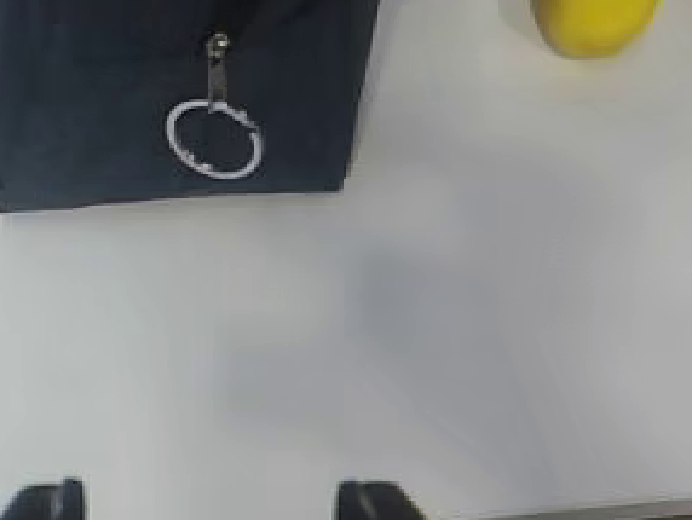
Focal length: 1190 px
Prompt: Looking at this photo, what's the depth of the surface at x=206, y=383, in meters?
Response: ~0.380 meters

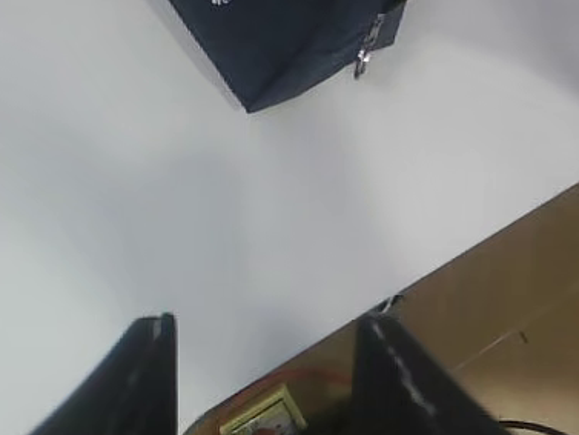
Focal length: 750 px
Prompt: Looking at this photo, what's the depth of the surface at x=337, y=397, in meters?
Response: ~1.237 meters

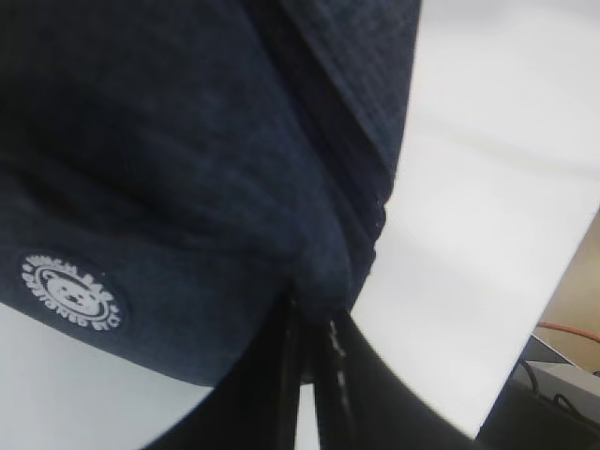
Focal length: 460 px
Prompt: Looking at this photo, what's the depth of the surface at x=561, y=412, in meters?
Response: ~0.547 meters

